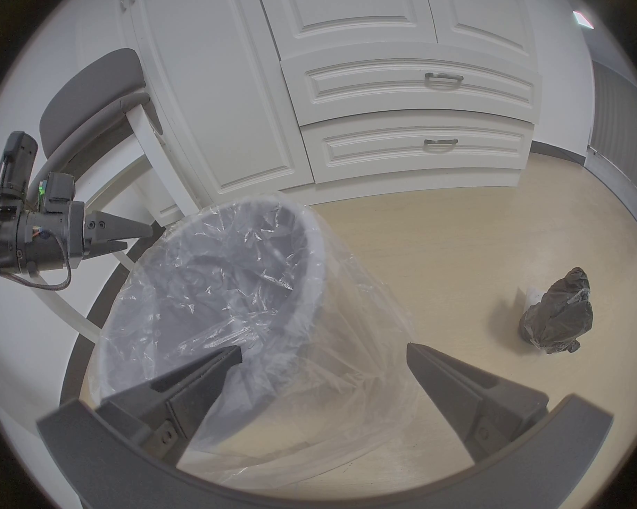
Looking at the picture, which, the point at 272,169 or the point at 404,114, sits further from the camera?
the point at 272,169

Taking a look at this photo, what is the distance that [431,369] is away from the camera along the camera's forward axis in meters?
0.062

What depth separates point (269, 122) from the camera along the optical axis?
42.8 centimetres

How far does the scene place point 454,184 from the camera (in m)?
0.513

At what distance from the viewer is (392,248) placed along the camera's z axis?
40.5 cm

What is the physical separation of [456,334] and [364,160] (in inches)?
19.50

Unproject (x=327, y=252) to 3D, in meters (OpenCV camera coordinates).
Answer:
(0.005, -0.001, 0.105)

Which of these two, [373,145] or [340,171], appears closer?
[373,145]

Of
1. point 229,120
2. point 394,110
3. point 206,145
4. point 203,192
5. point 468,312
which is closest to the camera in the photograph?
point 468,312

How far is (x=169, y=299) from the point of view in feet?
0.574

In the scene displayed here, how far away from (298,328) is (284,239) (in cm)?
10.4

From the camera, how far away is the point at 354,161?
0.501 m

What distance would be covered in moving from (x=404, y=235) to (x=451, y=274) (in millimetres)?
149

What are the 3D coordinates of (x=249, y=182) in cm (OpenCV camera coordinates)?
(-23.7, -24.6, 57.2)

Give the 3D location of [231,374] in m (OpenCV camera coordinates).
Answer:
(-0.044, 0.060, 0.074)

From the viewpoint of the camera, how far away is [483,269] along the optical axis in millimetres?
299

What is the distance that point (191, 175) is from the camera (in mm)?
542

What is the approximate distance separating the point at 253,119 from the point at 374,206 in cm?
44.5

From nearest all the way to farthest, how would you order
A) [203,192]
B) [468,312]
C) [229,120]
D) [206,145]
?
1. [468,312]
2. [229,120]
3. [206,145]
4. [203,192]

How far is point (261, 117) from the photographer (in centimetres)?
41.5

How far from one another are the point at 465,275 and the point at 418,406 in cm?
26.5

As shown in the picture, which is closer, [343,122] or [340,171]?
[343,122]

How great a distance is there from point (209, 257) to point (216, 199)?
20.81 inches
